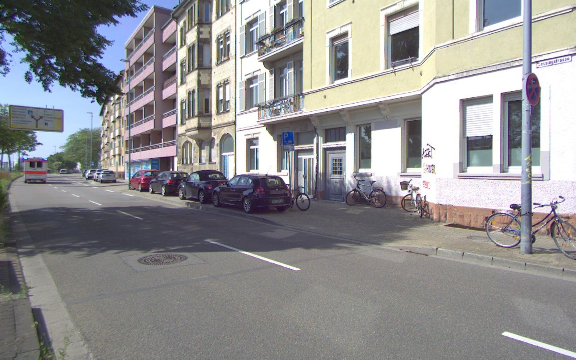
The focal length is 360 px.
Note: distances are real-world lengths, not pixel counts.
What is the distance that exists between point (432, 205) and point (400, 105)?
446cm

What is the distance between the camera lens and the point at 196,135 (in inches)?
1107

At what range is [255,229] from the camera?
10640mm

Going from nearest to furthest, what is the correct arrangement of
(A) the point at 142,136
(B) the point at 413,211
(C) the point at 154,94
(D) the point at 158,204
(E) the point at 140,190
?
(B) the point at 413,211, (D) the point at 158,204, (E) the point at 140,190, (C) the point at 154,94, (A) the point at 142,136

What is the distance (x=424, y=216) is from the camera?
11285mm

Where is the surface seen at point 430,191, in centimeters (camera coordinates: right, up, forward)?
(442, -34, 1134)

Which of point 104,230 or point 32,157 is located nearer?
point 104,230

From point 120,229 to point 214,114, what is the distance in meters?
17.8

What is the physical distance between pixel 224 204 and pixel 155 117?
78.6 feet

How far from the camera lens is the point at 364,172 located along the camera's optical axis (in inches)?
604

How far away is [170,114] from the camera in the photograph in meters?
33.4

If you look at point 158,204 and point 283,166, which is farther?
point 283,166

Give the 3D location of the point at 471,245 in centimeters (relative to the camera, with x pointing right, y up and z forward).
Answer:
(375, -128, 755)

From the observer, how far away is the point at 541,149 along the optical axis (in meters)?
8.82

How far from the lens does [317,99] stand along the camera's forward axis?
1632 cm

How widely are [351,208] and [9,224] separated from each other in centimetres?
1051

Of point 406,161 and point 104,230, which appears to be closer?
point 104,230

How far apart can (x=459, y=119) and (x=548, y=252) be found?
464cm

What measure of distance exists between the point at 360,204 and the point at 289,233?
589 centimetres

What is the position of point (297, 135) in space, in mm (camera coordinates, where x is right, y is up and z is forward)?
(507, 2292, 19385)

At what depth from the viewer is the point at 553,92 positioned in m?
8.61

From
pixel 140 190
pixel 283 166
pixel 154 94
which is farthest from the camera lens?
pixel 154 94

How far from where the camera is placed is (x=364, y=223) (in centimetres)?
1082
